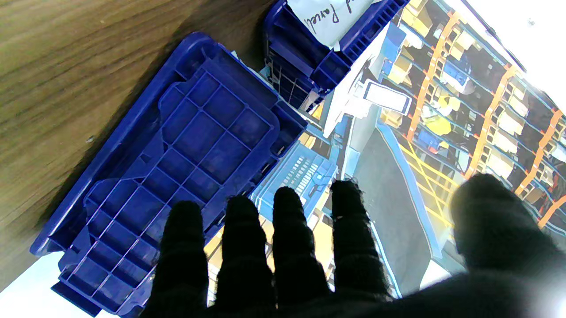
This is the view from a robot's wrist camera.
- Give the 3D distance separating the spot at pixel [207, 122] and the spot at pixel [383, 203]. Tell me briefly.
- Straight line: 47.7 cm.
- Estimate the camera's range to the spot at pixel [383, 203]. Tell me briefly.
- 56.0 cm or so.
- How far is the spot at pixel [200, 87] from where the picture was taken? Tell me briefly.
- 20.7 cm from the camera.
